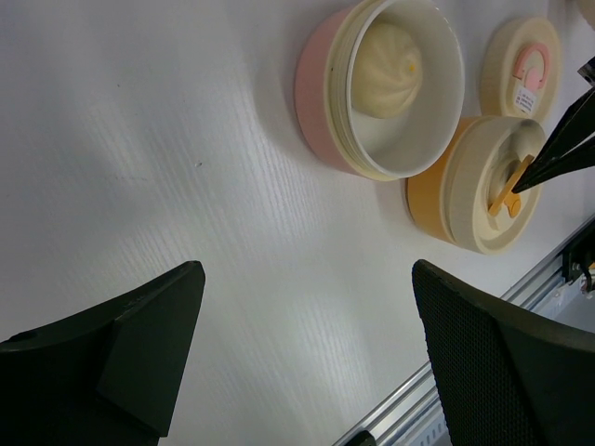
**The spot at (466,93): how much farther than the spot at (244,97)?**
It's 11.5 cm deeper.

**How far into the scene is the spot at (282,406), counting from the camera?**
Its depth is about 30.5 cm.

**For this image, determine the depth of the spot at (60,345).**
I'd say 6.7 cm.

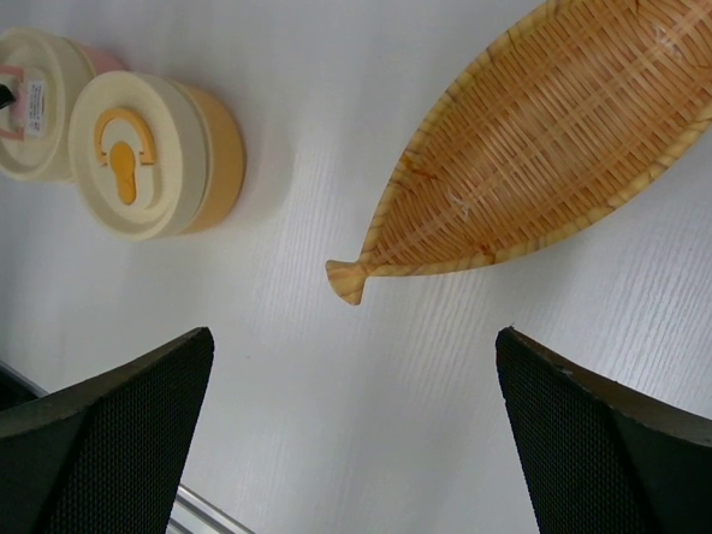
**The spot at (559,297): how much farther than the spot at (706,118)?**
It's 7.4 cm deeper.

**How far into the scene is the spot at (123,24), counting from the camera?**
Its depth is about 40.1 cm.

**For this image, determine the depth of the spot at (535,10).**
I'd say 23.7 cm.

